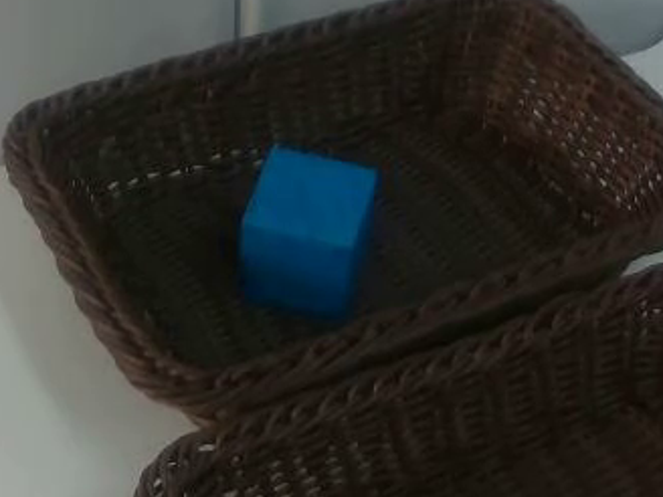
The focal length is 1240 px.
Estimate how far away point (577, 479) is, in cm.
52.3
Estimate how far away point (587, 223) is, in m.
0.61
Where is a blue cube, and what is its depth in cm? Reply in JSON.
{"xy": [306, 223], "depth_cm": 52.7}
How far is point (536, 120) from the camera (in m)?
0.63
